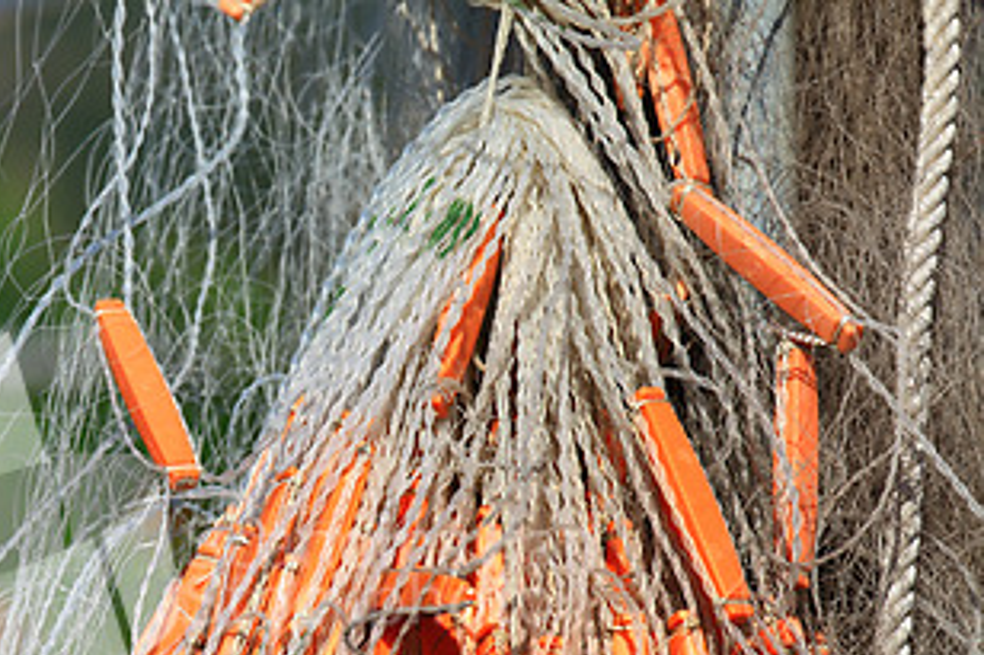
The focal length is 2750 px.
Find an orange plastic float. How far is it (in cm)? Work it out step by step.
Pixel: (797, 461)
Edges: (790, 343), (800, 586)
Apparent span = sqrt((800 - 790)^2 + (586 - 343)^2) = 243 px
Actual span: about 11.5 cm
Distance from the camera = focal length * actual span / apparent span = 2750 * 11.5 / 243 = 130.1 cm
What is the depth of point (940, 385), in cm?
134.8
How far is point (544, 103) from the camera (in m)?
1.339
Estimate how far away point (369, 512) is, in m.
1.307
